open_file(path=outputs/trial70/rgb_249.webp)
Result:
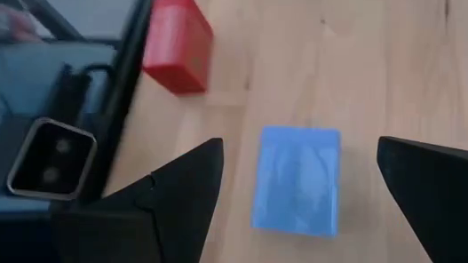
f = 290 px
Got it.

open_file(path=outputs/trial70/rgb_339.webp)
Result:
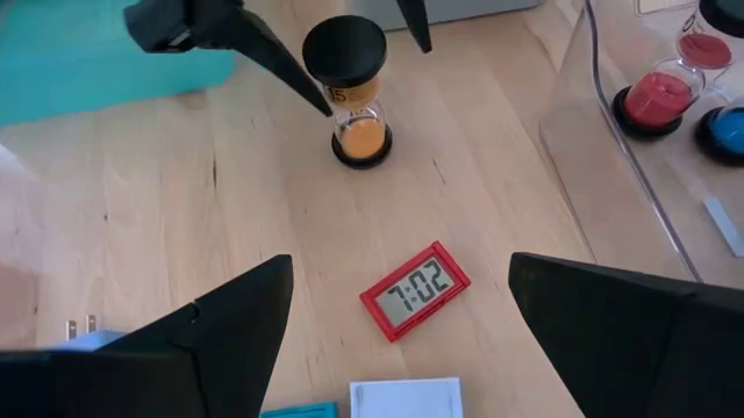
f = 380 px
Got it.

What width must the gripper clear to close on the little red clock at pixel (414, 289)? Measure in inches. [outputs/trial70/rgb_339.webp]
1.4 inches
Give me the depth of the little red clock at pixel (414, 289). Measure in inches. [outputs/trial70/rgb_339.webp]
9.3 inches
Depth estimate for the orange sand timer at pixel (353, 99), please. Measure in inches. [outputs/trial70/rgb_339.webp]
8.5 inches
